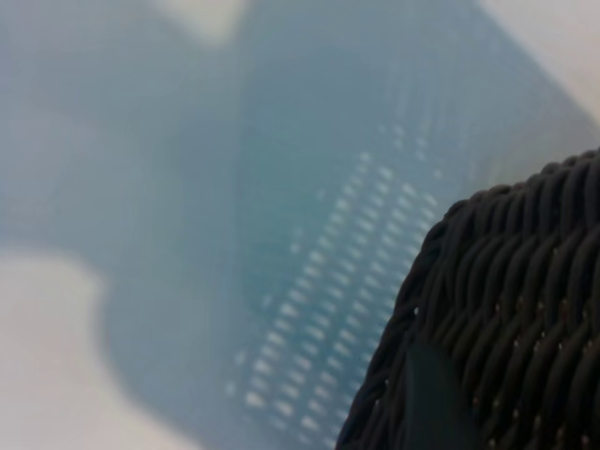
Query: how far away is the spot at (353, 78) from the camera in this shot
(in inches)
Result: 5.3
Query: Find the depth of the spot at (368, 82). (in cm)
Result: 13.6
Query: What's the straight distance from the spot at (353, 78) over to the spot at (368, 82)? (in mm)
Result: 5
